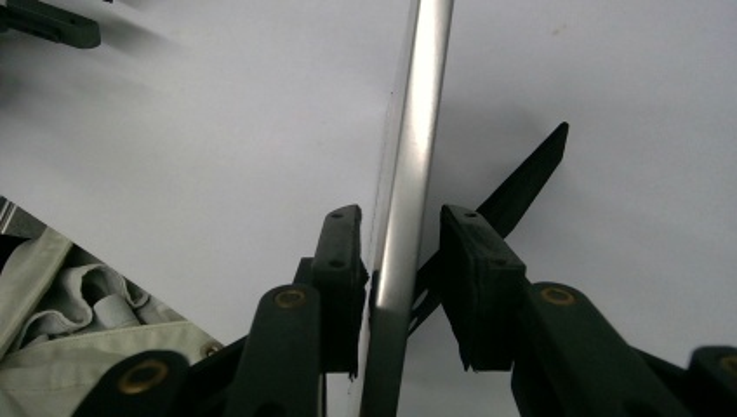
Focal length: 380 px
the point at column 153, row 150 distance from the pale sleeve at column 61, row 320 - 16.4 centimeters.
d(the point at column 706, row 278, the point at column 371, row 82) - 20.2 centimeters.
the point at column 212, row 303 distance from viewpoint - 24.1 centimeters.
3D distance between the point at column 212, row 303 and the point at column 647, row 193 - 25.6 centimeters.
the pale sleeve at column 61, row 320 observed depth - 29.6 centimeters.
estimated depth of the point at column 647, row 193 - 19.1 centimeters.
